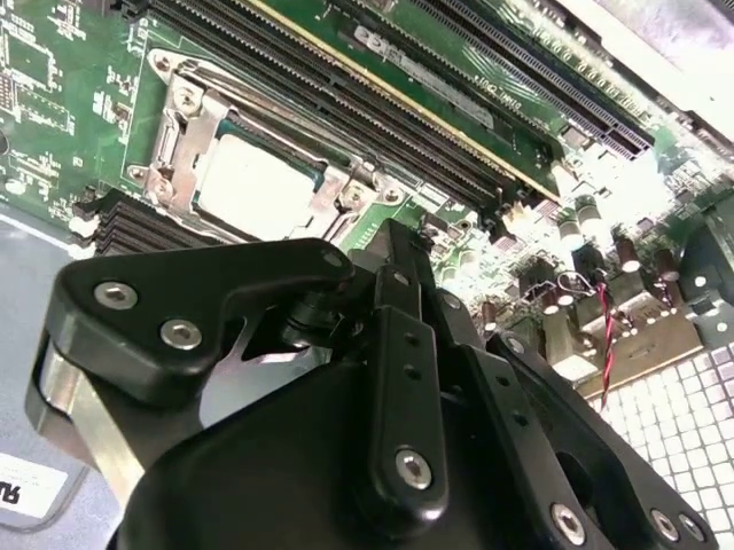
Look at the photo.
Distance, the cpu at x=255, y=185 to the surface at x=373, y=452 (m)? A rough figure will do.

around 0.14 m

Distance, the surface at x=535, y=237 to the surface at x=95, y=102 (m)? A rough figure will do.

around 0.18 m

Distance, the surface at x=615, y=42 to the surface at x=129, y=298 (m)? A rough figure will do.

around 0.08 m

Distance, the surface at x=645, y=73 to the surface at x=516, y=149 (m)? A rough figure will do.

around 0.06 m

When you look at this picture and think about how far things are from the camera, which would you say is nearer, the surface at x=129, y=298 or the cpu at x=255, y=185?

the surface at x=129, y=298

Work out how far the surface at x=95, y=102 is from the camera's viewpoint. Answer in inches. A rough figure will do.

around 7 in

